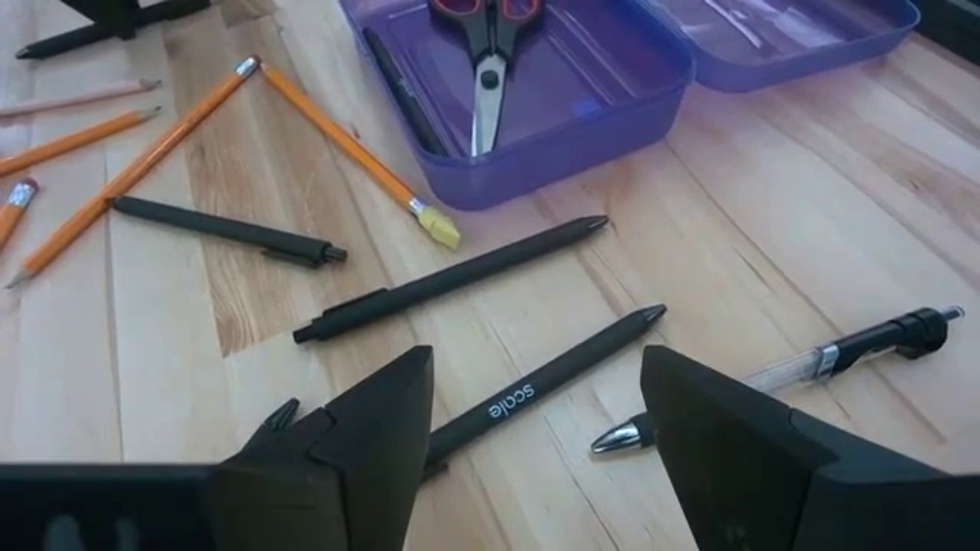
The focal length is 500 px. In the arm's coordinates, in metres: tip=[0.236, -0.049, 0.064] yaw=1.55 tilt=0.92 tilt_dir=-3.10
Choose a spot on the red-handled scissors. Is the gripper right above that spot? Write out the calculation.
Red-handled scissors: pixel (481, 45)
Where the gripper would land: (543, 453)
Offset right in the image ≈ -0.025 m
Offset up in the image ≈ 0.232 m
Image right, in the arm's axes = (cos(yaw), sin(yaw)) = (cos(1.55), sin(1.55)) = (0.021, 1.000)
Image up, in the arm's axes = (-sin(yaw), cos(yaw)) = (-1.000, 0.021)
Move = offset right · image right + offset up · image up = -0.025 · (0.021, 1.000) + 0.232 · (-1.000, 0.021) = (-0.233, -0.020) m
Target = tip + move = (0.236, -0.049) + (-0.233, -0.020) = (0.003, -0.069) m
Length of the move = √((-0.233)² + (-0.020)²) = 0.234 m
Lined up (within 0.02 m)? 0.234 ≥ 0.02, so no
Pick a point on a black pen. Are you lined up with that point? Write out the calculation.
Black pen: pixel (401, 89)
Where the gripper would land: (543, 453)
Offset right in the image ≈ -0.069 m
Offset up in the image ≈ 0.198 m
Image right, in the arm's axes = (cos(yaw), sin(yaw)) = (cos(1.55), sin(1.55)) = (0.021, 1.000)
Image up, in the arm's axes = (-sin(yaw), cos(yaw)) = (-1.000, 0.021)
Move = offset right · image right + offset up · image up = -0.069 · (0.021, 1.000) + 0.198 · (-1.000, 0.021) = (-0.199, -0.065) m
Target = tip + move = (0.236, -0.049) + (-0.199, -0.065) = (0.037, -0.114) m
Length of the move = √((-0.199)² + (-0.065)²) = 0.209 m
Lined up (within 0.02 m)? 0.209 ≥ 0.02, so no
